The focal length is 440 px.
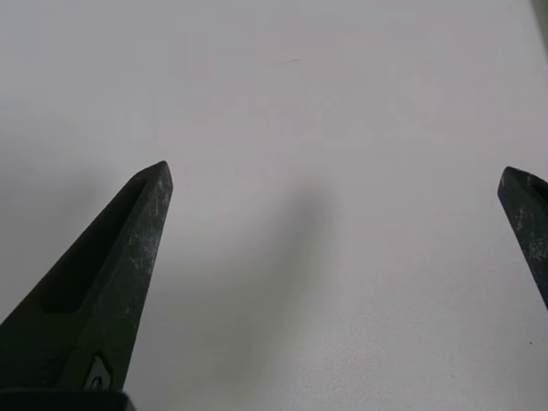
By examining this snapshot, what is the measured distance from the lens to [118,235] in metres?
0.094

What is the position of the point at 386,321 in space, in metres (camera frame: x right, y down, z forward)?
(0.049, 0.050, 0.189)

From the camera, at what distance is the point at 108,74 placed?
0.217 metres

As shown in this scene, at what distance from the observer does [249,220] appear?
199 mm

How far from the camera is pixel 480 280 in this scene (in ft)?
0.637

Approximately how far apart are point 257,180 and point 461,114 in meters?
0.108

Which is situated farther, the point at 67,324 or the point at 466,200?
the point at 466,200

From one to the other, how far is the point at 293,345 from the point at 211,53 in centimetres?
14.4

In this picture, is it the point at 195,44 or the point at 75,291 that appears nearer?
the point at 75,291

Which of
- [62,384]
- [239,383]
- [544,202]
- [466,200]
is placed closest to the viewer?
[62,384]

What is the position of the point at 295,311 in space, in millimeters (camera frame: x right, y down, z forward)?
(10, 45, 189)

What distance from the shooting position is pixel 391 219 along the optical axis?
0.201 meters

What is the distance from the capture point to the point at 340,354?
0.185 m

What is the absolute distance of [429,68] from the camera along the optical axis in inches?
8.73

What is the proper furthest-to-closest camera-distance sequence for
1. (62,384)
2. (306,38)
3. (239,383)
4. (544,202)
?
(306,38)
(239,383)
(544,202)
(62,384)

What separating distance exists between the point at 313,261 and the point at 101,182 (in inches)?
4.00

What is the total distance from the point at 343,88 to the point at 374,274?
0.304ft

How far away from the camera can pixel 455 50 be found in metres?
0.225

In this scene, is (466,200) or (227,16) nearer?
(466,200)

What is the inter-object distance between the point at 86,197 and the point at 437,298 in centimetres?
16.2

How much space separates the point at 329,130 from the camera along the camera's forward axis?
8.32 inches

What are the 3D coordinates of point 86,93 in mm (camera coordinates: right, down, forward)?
(-89, -53, 214)
